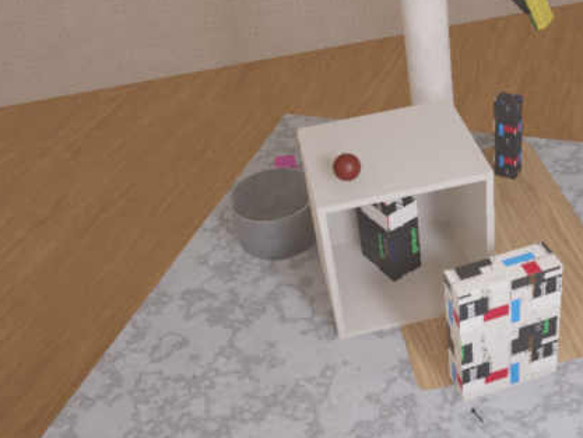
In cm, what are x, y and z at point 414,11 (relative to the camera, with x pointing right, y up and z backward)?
(20.4, 34.4, -124.3)

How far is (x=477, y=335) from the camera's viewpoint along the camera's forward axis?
3.497 ft

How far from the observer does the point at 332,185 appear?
3.775 ft

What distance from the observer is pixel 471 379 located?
112.1cm

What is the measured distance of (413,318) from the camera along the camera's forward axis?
50.32 inches

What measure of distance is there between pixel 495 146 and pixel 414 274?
1.133ft

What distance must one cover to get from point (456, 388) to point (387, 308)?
0.19 metres

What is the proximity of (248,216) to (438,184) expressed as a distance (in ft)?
1.78

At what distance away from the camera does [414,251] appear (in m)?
1.34

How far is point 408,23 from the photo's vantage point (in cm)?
126.7

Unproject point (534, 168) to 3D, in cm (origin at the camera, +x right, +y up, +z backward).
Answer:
(50.3, 10.3, -154.8)

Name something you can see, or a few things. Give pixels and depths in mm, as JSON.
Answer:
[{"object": "sponge", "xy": [537, 6], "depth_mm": 1552}, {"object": "pot", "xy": [270, 205], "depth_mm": 1582}, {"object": "box", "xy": [390, 235], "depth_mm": 1283}]

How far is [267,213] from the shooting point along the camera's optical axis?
1.57 m

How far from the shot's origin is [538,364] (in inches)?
44.83
